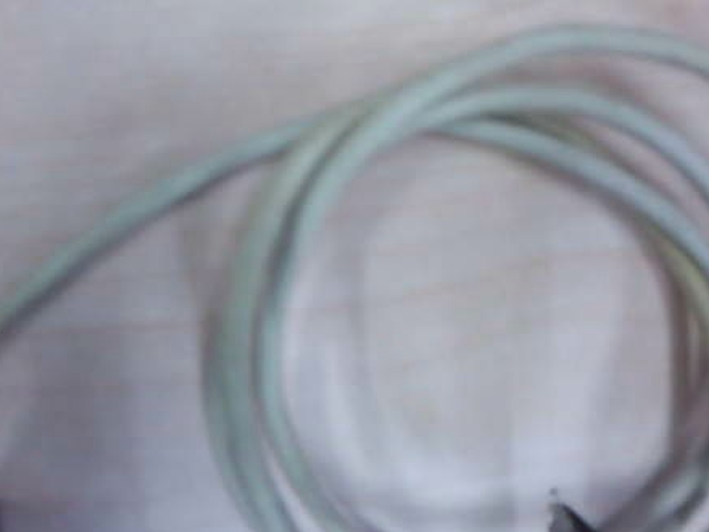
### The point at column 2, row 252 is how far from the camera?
The point at column 2, row 252 sits about 3.7in away.

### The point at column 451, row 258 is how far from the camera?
The point at column 451, row 258 sits about 4.1in away.

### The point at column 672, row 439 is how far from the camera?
The point at column 672, row 439 sits about 4.7in away.

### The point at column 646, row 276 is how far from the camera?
The point at column 646, row 276 sits about 4.3in away.

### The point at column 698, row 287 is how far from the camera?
The point at column 698, row 287 sits about 4.4in away.

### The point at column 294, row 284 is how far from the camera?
The point at column 294, row 284 sits about 4.0in away.

